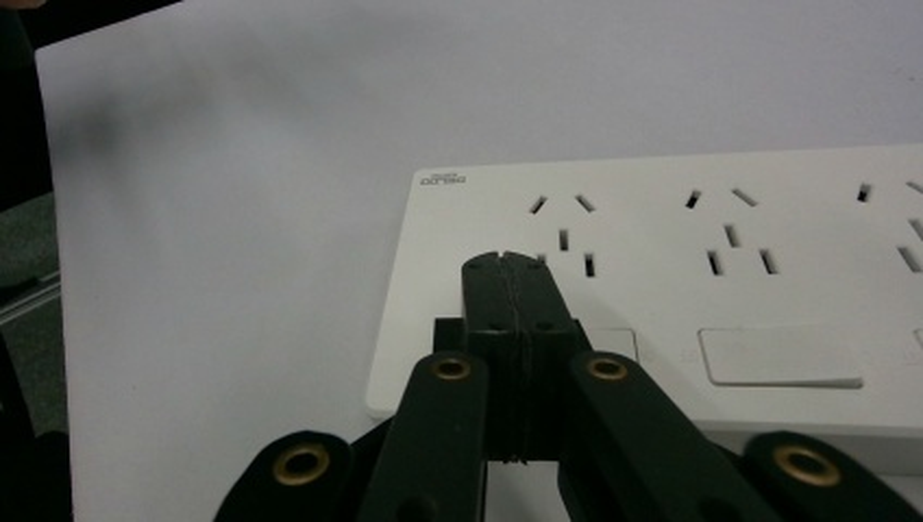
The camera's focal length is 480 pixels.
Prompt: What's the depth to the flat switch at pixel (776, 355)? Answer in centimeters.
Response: 10.3 cm.

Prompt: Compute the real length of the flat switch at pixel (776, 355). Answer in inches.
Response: 1.2 in.

